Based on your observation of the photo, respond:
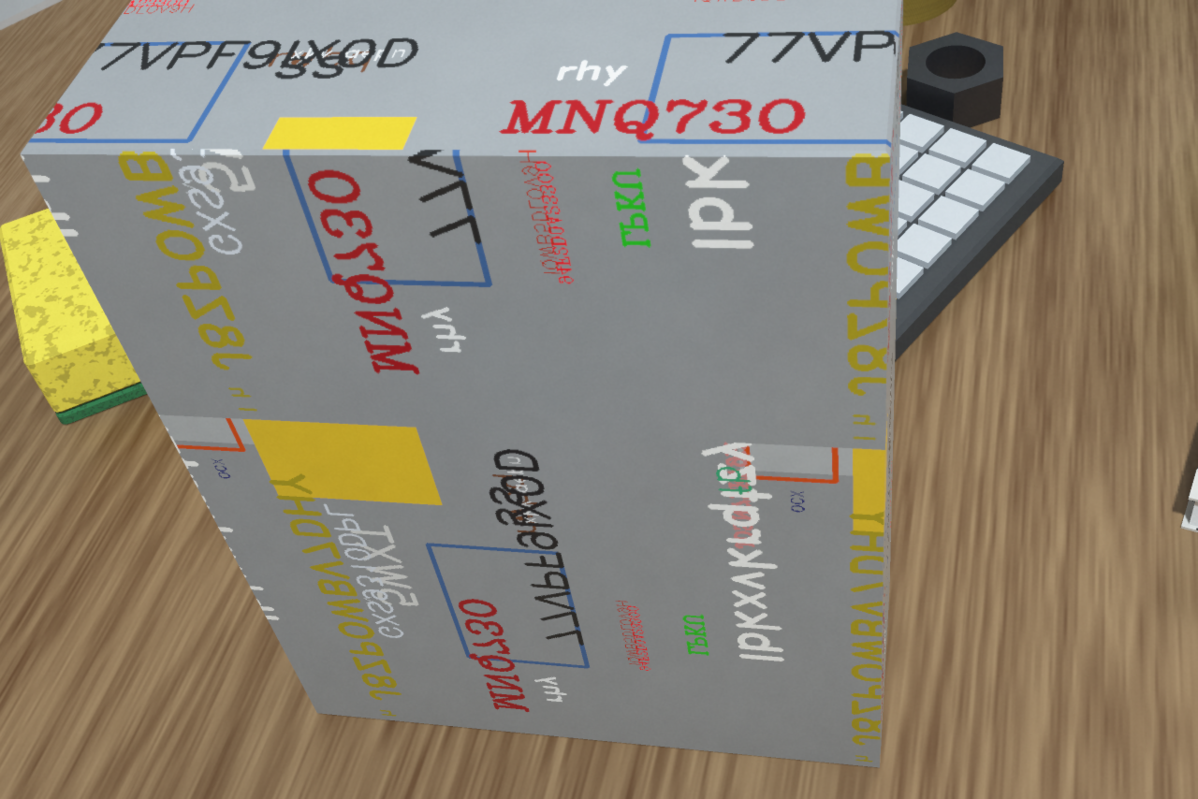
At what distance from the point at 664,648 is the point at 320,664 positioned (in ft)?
0.35

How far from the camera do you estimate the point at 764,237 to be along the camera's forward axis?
0.26 meters

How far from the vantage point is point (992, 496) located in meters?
0.46

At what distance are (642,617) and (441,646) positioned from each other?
0.06 meters

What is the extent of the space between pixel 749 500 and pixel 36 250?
36.0cm

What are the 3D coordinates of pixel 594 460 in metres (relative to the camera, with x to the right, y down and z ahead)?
(-0.001, 0.014, 0.321)

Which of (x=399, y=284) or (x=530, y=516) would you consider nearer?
(x=399, y=284)

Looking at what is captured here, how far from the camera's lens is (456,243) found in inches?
10.97

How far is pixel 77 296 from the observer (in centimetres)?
53.7

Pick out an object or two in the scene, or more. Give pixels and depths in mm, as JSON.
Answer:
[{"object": "nut", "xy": [956, 79], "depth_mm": 581}]

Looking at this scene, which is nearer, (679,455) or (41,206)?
(679,455)

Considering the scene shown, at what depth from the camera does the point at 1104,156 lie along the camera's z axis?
1.858ft

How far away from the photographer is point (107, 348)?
525mm

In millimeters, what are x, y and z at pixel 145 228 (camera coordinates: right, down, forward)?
(-93, -35, 291)

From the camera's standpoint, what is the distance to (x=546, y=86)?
0.893 feet

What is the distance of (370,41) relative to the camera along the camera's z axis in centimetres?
29.2

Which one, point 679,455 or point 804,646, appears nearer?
point 679,455

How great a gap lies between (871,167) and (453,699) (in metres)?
0.23
